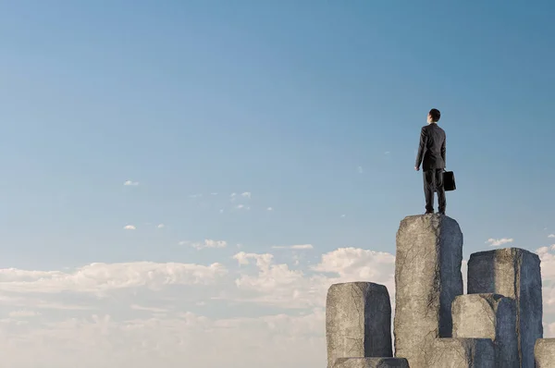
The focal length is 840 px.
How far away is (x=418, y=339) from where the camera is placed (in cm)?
1209

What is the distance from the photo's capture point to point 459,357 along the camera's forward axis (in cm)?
1092

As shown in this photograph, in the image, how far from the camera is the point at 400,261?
41.2 ft

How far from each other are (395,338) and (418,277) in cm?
98

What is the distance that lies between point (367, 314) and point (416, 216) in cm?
162

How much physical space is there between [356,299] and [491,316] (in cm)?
202

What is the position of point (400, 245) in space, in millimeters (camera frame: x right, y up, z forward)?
(1834, -920, 12602)

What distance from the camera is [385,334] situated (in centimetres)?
1254

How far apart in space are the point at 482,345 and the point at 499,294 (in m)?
1.05

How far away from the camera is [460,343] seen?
35.9 feet

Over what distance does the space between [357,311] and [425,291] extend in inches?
41.1

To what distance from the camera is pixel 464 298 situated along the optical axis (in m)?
11.7

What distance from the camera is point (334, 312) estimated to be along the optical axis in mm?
12703

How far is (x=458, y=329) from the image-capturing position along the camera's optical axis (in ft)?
38.3

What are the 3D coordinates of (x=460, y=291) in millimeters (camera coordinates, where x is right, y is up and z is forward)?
(2691, -1587, 12406)

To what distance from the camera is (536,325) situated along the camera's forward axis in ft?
41.6

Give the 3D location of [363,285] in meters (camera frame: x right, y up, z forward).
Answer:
(1.28, -1.50, 12.48)

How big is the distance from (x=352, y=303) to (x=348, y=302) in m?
0.09
